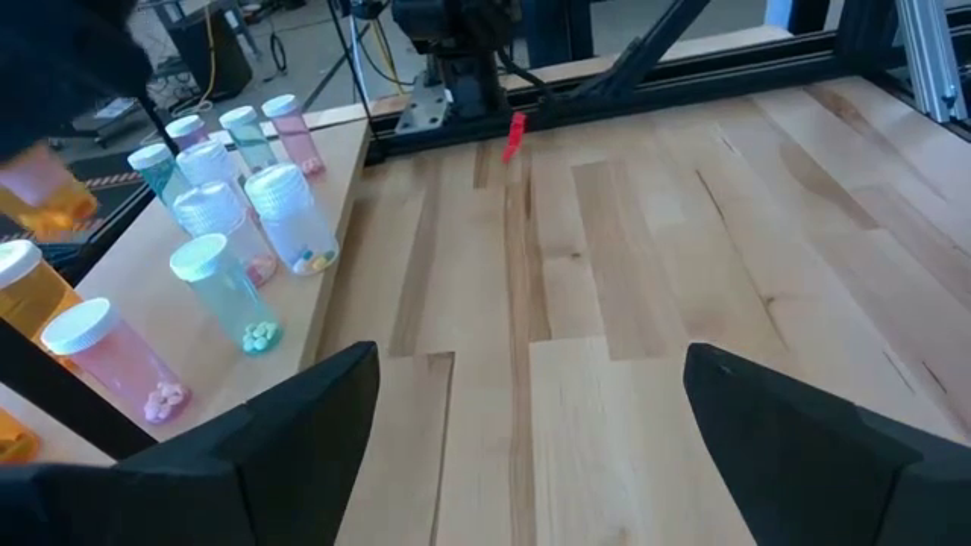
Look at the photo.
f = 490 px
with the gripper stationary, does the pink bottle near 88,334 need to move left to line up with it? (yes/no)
no

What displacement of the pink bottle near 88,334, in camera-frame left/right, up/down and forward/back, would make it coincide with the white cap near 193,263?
1.1 inches right, then 1.2 inches up, then 1.0 inches forward

